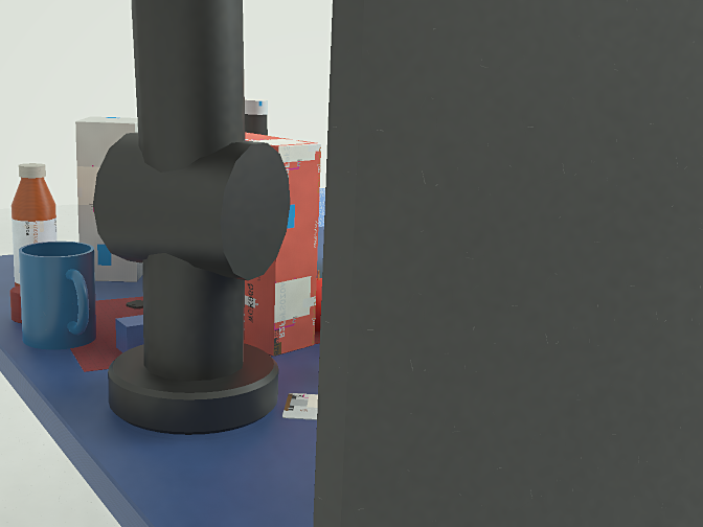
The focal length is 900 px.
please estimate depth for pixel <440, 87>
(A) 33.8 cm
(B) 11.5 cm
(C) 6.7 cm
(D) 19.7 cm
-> A
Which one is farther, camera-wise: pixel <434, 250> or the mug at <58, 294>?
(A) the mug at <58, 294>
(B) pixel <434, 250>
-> A
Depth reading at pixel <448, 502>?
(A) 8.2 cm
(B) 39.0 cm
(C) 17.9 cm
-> B
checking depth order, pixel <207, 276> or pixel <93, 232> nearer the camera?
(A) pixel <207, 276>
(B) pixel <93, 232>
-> A
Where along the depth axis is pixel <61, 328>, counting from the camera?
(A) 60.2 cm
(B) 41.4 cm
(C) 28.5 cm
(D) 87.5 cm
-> D
